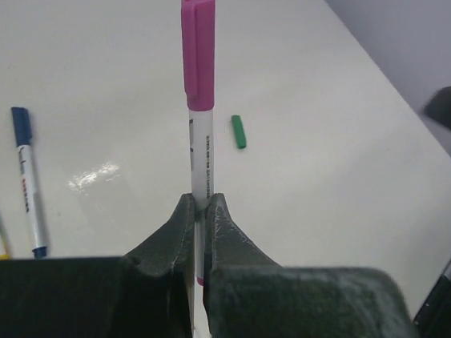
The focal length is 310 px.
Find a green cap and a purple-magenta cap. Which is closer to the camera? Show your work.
Green cap: pixel (238, 132), depth ≈ 37.6 cm
Purple-magenta cap: pixel (198, 50), depth ≈ 10.8 cm
Depths: 10.8 < 37.6
Answer: purple-magenta cap
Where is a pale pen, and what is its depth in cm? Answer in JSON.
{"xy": [200, 154], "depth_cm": 13.0}
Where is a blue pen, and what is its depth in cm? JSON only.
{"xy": [28, 182], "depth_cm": 26.3}
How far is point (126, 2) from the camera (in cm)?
40.8
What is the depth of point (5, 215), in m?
0.253
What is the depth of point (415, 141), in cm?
52.6
